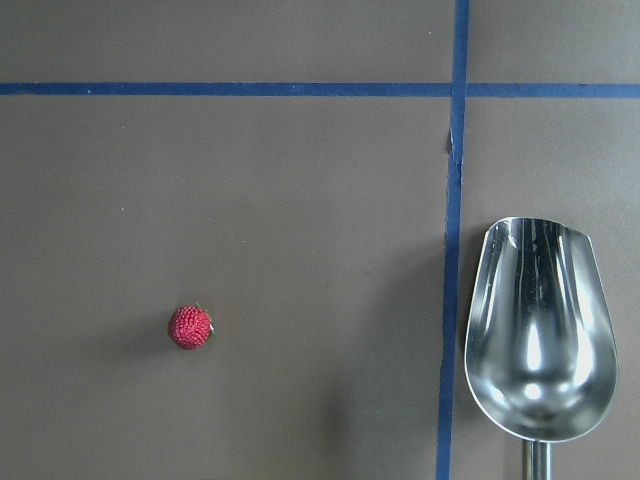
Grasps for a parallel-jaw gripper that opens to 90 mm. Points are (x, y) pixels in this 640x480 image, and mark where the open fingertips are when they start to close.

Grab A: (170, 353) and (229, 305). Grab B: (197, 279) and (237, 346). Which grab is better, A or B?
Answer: A

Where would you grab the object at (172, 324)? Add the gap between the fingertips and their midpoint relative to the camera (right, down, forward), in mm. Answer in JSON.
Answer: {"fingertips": [[177, 294], [211, 355]], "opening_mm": 54, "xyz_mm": [-97, 66, 355]}

